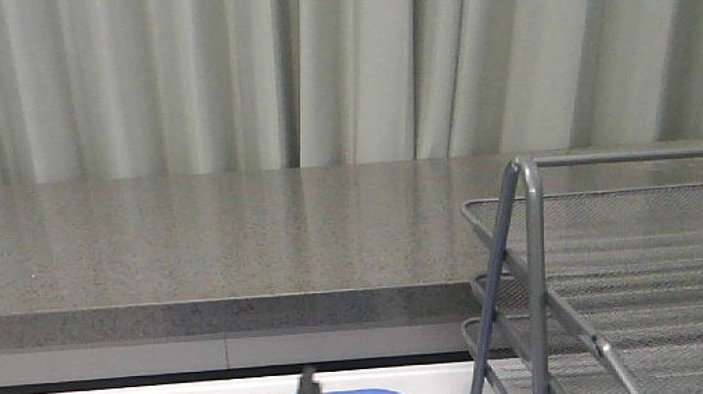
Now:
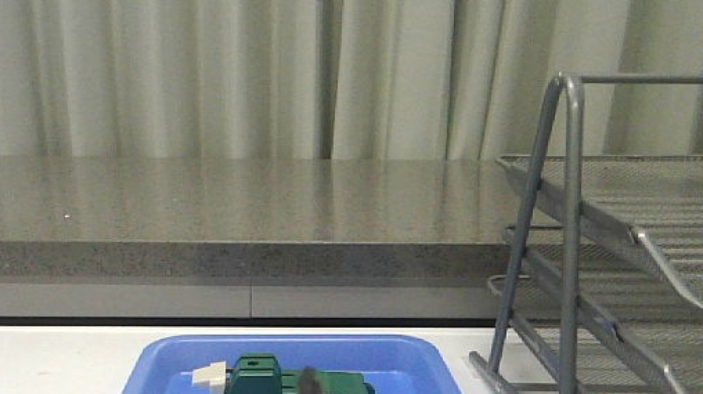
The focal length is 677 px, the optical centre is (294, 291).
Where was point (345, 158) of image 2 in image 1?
[314, 165]
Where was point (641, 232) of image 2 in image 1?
[605, 345]
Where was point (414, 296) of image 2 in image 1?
[390, 336]
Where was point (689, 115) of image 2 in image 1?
[655, 96]
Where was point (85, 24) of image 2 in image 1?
[35, 48]
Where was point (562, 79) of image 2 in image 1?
[519, 165]
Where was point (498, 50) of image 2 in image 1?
[460, 44]
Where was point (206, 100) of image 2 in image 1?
[168, 115]
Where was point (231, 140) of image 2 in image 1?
[197, 154]
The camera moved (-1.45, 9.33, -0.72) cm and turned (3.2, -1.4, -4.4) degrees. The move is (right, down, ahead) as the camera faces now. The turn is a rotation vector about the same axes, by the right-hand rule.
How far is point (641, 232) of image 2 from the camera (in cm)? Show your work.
Same point in image 1: (605, 345)
Lens distortion: small
Corrected for the turn = (605, 345) rotated by (-3.2, 1.4, 4.4) degrees = (621, 409)
Shift in y = 409 − 232 = 177 px
Pixels from centre = 409 − 291 = 118 px
Depth = (focal length × move down − pixels from centre × move ahead) / shift = (677 × 9.33 − 118 × (-0.72)) / 177 = (6316.41 − (-84.96)) / 177 = 6401.37 / 177 = 36.2 cm
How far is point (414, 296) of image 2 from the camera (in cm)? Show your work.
Same point in image 1: (390, 336)
Lens distortion: small
Corrected for the turn = (390, 336) rotated by (-3.2, 1.4, 4.4) degrees = (402, 382)
Shift in y = 382 − 296 = 86 px
Pixels from centre = 382 − 291 = 91 px
Depth = (focal length × move down − pixels from centre × move ahead) / shift = (677 × 9.33 − 91 × (-0.72)) / 86 = (6316.41 − (-65.52)) / 86 = 6381.93 / 86 = 74.2 cm
